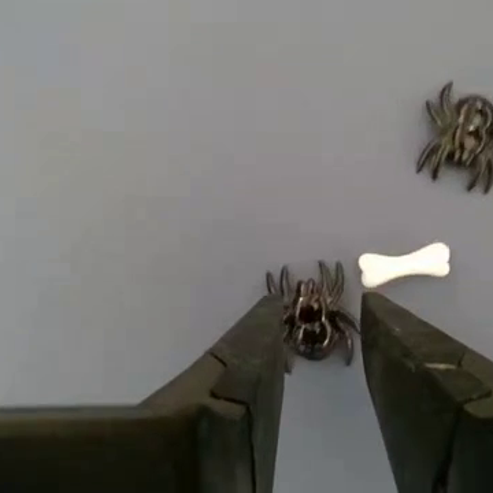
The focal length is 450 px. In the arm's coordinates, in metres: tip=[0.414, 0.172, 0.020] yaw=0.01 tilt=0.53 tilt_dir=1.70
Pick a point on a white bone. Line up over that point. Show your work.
White bone: pixel (404, 264)
Spot straight below the gripper: (318, 321)
Offset right in the picture ≈ 0.024 m
Offset up in the picture ≈ 0.016 m
Picture right, in the arm's axes = (cos(yaw), sin(yaw)) = (cos(0.01), sin(0.01)) = (1.000, 0.010)
Picture up, in the arm's axes = (-sin(yaw), cos(yaw)) = (-0.010, 1.000)
Move = offset right × picture right + offset up × picture up = 0.024 × (1.000, 0.010) + 0.016 × (-0.010, 1.000) = (0.024, 0.016) m
Target = tip + move = (0.414, 0.172) + (0.024, 0.016) = (0.438, 0.188) m
Distance to move = √(0.024² + 0.016²) = 0.029 m
Lined up before moving (within 0.02 m)? 0.029 ≥ 0.02, so no
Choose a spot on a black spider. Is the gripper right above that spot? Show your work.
Black spider: pixel (310, 311)
Spot straight below the gripper: (318, 321)
Offset right in the picture ≈ -0.002 m
Offset up in the picture ≈ 0.002 m
Picture right, in the arm's axes = (cos(yaw), sin(yaw)) = (cos(0.01), sin(0.01)) = (1.000, 0.010)
Picture up, in the arm's axes = (-sin(yaw), cos(yaw)) = (-0.010, 1.000)
Move = offset right × picture right + offset up × picture up = -0.002 × (1.000, 0.010) + 0.002 × (-0.010, 1.000) = (-0.002, 0.002) m
Target = tip + move = (0.414, 0.172) + (-0.002, 0.002) = (0.412, 0.174) m
Distance to move = √((-0.002)² + 0.002²) = 0.003 m
Lined up (within 0.02 m)? 0.003 < 0.02, so yes
